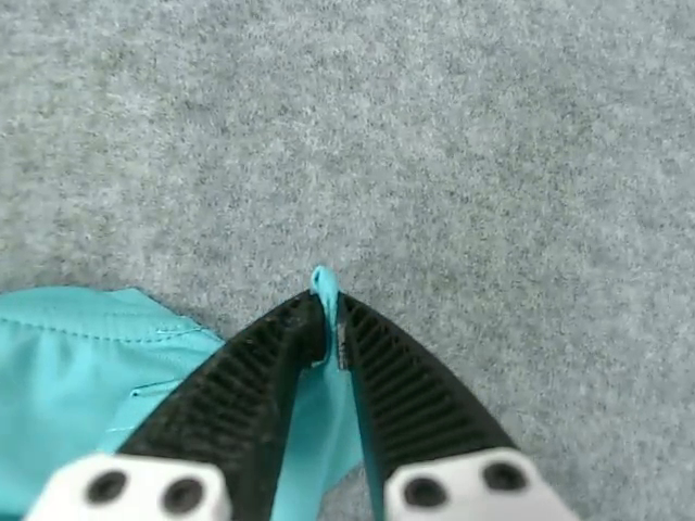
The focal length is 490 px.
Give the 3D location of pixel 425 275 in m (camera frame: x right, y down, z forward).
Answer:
(0.033, 0.008, 0.195)

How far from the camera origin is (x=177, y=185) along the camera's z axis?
179 millimetres

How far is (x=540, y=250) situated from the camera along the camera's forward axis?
20.8 centimetres

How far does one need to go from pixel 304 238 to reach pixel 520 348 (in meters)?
0.10

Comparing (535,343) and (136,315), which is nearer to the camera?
(136,315)

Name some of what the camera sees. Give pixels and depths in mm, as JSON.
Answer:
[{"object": "teal shirt", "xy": [87, 359], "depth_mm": 151}]

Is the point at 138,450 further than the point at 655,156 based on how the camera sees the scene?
No

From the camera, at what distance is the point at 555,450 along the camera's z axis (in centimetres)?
19.6

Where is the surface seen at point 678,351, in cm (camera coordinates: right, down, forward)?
(14.7, 4.2, 21.5)

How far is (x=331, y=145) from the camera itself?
0.19m

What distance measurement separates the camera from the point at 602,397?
0.671ft

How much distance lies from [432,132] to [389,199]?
1.37 inches

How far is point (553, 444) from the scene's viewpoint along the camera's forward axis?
19.7cm

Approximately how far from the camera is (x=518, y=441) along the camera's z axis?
0.19 meters

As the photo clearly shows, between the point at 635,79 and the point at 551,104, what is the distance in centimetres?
4.8

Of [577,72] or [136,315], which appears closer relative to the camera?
[136,315]

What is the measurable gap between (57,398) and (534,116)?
0.21m

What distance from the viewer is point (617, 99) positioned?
22.6 cm
